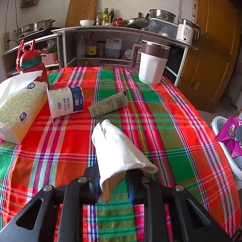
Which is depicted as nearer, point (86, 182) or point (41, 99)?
point (86, 182)

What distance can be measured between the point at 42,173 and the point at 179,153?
20.7cm

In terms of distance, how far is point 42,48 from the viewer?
0.690 meters

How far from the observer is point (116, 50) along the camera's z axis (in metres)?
0.971

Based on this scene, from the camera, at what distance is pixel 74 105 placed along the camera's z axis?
0.580 feet

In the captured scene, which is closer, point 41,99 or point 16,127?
point 16,127

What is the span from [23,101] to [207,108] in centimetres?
177.1

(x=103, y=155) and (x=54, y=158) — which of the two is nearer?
(x=103, y=155)

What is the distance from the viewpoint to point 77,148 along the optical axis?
0.491ft

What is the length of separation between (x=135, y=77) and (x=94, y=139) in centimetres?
30.9

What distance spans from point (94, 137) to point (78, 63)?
1217mm

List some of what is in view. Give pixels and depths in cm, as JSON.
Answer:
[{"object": "crumpled white paper wrapper", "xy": [118, 150], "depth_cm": 9.1}, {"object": "tipped yogurt cup", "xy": [66, 102], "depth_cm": 16.5}, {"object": "tabletop", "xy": [170, 114], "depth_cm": 23.1}, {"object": "flattened green carton", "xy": [108, 107], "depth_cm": 20.5}]

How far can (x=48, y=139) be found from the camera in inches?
5.99

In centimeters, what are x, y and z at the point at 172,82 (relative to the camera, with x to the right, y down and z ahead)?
(53.0, -39.7, 103.3)

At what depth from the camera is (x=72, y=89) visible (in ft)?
0.572

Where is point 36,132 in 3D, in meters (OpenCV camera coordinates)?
(-0.143, 0.018, 0.155)

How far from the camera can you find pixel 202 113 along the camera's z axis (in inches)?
49.25

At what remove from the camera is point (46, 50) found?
0.660 metres
